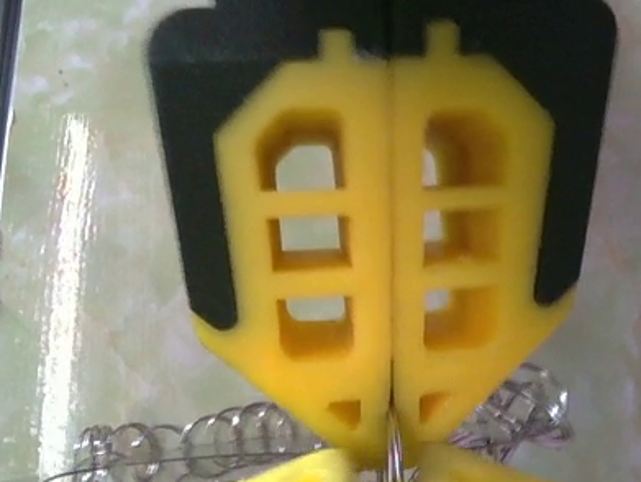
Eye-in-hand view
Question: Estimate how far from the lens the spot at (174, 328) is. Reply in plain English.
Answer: Estimated at 25.9 centimetres.

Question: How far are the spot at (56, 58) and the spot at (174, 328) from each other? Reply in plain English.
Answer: It's about 12.9 centimetres.

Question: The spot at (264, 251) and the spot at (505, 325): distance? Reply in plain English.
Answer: Roughly 3.4 centimetres in a straight line.

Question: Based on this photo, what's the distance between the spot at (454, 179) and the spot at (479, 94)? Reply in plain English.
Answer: Close to 1.6 centimetres.

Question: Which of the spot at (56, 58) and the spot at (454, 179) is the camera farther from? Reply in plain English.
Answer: The spot at (56, 58) is farther.

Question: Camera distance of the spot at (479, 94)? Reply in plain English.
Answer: About 7.0 centimetres from the camera.

